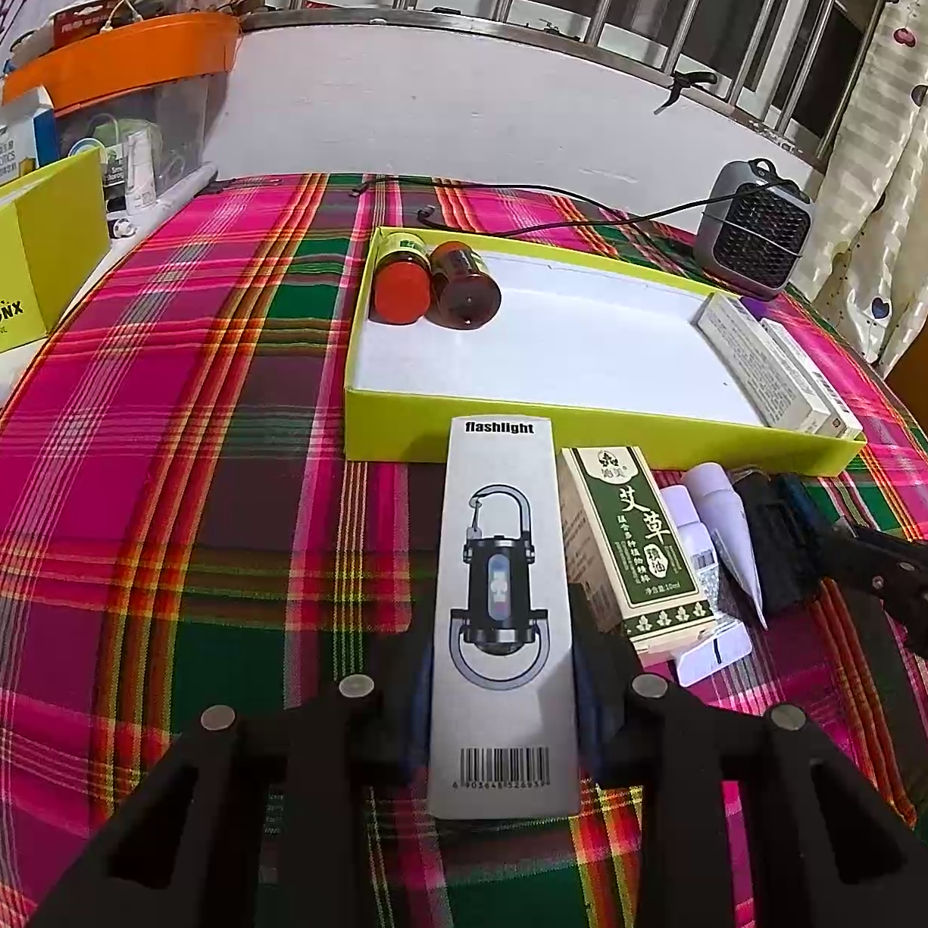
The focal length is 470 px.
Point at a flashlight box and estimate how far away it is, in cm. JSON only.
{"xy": [505, 755], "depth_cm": 8.1}
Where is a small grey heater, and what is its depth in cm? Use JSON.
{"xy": [749, 235], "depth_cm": 37.5}
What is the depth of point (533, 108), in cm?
51.9
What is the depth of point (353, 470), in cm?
16.7
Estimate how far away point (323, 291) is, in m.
0.240
